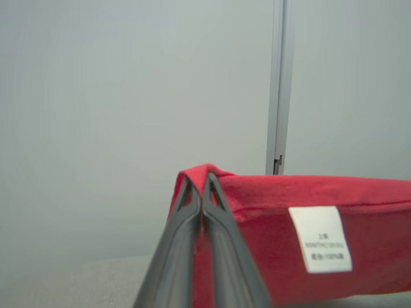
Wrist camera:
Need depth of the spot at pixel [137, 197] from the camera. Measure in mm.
656 millimeters
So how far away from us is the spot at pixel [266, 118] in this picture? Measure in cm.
66.9 centimeters
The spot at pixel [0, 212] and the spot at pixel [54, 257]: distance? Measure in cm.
21.4 centimeters
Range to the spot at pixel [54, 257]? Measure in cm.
65.1 centimeters
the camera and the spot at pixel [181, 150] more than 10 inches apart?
Yes
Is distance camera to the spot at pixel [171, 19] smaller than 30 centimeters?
No
